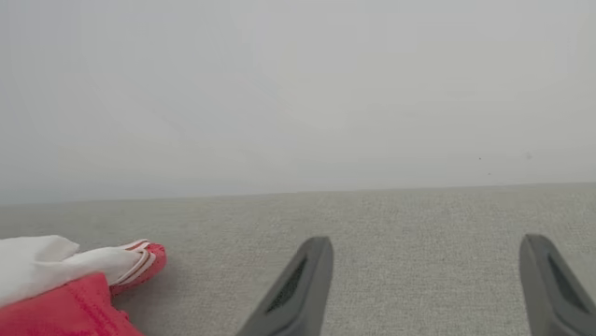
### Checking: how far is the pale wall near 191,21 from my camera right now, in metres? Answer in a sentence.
From the lens, the pale wall near 191,21 is about 0.582 m away.

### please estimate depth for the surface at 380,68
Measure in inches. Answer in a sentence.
From the viewpoint of this photo, the surface at 380,68 is 22.0 in away.

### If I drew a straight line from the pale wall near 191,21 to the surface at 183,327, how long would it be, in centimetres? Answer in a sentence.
The segment joining the pale wall near 191,21 and the surface at 183,327 has a length of 37.2 cm.

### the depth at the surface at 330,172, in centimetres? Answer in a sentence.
The surface at 330,172 lies at roughly 63.6 cm from the camera.

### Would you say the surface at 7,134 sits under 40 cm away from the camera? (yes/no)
No

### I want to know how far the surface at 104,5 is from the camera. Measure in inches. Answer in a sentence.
The distance from the camera to the surface at 104,5 is 23.4 in.

